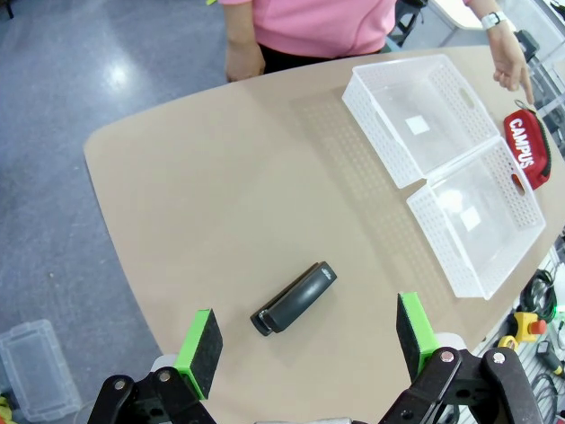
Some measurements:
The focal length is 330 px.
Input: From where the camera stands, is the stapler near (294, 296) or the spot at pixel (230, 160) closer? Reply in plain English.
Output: The stapler near (294, 296) is the nearer one.
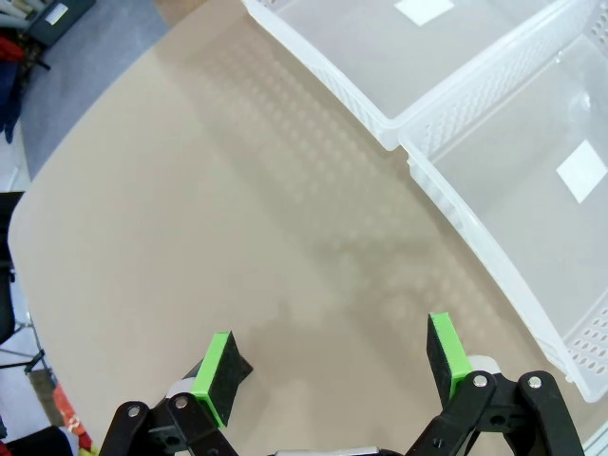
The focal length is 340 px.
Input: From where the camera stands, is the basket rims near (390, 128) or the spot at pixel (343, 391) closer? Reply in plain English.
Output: The basket rims near (390, 128) is the nearer one.
